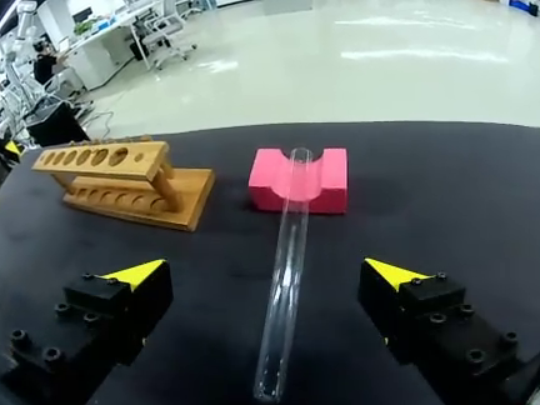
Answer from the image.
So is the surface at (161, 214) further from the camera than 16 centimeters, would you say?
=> Yes
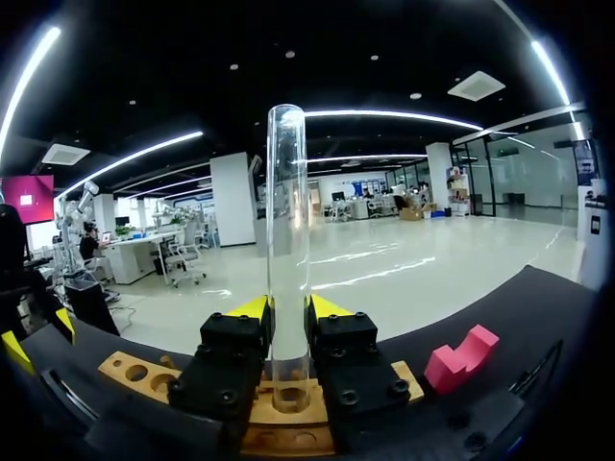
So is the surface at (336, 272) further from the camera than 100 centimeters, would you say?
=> Yes
